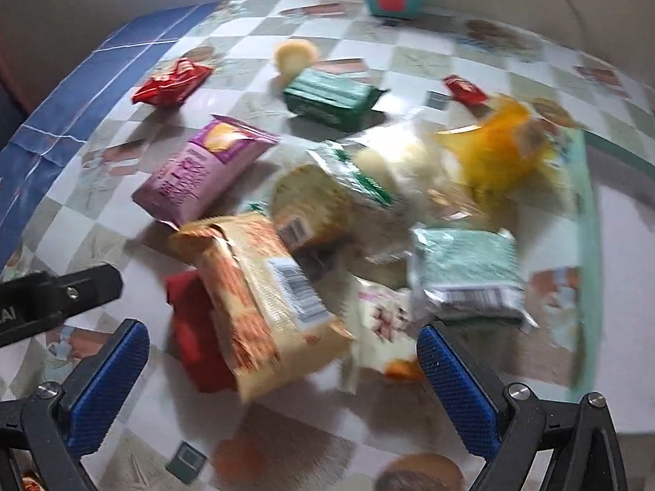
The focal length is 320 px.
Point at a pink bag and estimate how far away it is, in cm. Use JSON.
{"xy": [204, 171], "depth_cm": 21.8}
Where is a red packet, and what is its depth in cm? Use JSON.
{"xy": [193, 346], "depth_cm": 16.1}
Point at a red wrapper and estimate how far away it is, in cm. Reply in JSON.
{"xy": [172, 82], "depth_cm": 29.2}
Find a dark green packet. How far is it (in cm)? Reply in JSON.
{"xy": [330, 98], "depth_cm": 24.5}
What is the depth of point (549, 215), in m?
0.178
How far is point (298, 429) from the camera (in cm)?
15.3
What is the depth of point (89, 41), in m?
0.689
